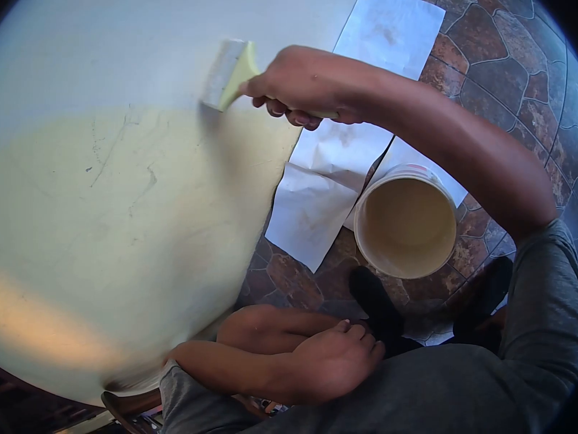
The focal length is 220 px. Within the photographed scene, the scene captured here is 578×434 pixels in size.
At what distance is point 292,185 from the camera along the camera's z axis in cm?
60.4

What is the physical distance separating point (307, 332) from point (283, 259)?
0.43 metres

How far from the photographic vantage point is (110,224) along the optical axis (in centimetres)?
25.9

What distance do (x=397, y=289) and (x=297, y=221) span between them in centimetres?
35.7

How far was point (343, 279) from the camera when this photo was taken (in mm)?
636

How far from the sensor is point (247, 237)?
0.70 m

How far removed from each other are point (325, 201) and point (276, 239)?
23.4cm

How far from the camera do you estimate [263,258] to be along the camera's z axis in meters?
0.80

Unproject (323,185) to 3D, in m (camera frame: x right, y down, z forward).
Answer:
(0.089, -0.081, 0.559)

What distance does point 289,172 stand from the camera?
60.4 cm

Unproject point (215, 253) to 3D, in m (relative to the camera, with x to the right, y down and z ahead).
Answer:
(-0.204, 0.101, 0.584)

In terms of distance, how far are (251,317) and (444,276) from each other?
0.48 meters

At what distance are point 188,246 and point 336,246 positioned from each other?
15.49 inches

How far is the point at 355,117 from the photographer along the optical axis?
0.17m

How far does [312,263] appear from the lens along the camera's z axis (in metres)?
0.68

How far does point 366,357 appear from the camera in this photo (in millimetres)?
207

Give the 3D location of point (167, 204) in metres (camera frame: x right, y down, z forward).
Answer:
(-0.208, -0.023, 0.341)
